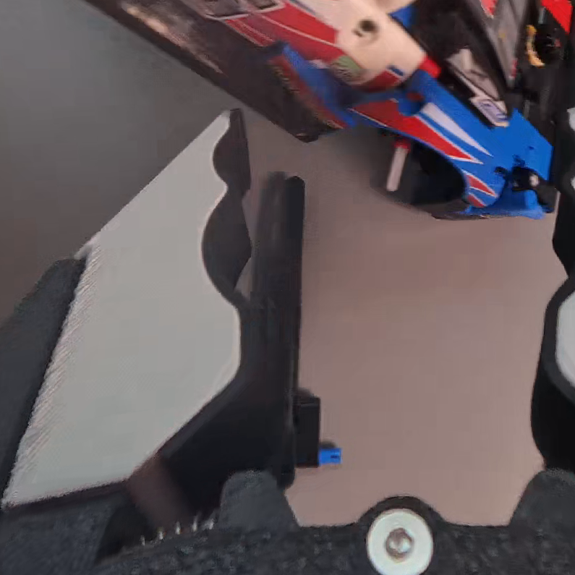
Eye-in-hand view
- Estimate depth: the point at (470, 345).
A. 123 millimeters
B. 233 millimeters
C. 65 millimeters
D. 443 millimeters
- B. 233 millimeters
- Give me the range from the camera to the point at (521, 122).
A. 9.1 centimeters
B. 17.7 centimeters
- B. 17.7 centimeters
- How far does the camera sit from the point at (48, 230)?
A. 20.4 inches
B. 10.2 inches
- B. 10.2 inches
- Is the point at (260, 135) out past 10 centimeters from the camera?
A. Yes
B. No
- A. Yes
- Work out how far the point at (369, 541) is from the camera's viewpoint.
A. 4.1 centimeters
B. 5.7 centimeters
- B. 5.7 centimeters
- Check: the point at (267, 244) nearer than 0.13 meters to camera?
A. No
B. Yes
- A. No
